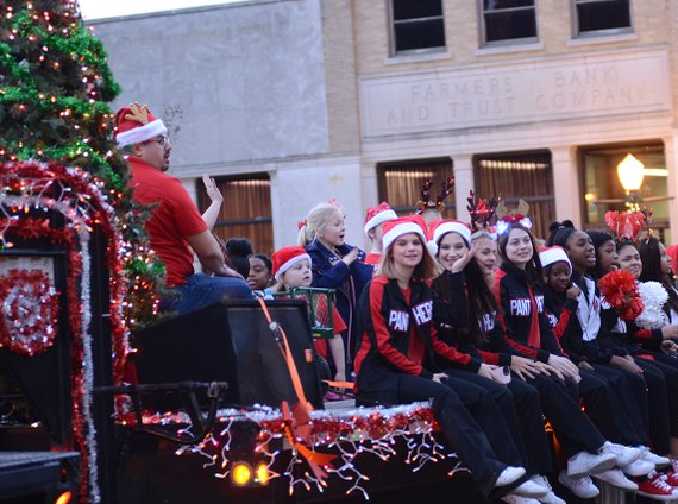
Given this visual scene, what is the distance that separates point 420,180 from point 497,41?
314cm

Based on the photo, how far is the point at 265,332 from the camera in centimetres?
716

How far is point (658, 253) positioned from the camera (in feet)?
38.5

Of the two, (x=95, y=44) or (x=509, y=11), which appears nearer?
(x=95, y=44)

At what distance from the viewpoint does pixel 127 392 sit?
6.55m

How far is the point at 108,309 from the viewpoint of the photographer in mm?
6629

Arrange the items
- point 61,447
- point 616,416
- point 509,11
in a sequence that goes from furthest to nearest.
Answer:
point 509,11
point 616,416
point 61,447

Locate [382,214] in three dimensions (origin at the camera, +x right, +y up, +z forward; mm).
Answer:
(306, 264, 11611)

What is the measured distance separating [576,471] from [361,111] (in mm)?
24021

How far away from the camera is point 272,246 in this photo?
3337 cm

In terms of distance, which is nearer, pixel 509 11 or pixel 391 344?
pixel 391 344

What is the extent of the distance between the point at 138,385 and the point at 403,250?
2325mm

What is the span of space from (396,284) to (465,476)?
3.44 feet

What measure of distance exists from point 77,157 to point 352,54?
83.8ft

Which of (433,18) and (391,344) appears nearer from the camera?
(391,344)

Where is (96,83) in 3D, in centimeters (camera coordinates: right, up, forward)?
(-110, 76, 749)

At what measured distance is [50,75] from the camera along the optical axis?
718cm

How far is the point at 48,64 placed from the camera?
7.19 meters

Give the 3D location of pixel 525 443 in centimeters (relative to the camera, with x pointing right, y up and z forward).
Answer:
(96, -99, 850)

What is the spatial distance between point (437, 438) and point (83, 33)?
8.42 feet

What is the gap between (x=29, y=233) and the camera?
627cm

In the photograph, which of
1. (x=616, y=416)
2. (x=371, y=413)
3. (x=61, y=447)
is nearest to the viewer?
(x=61, y=447)

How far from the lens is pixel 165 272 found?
7.62 meters
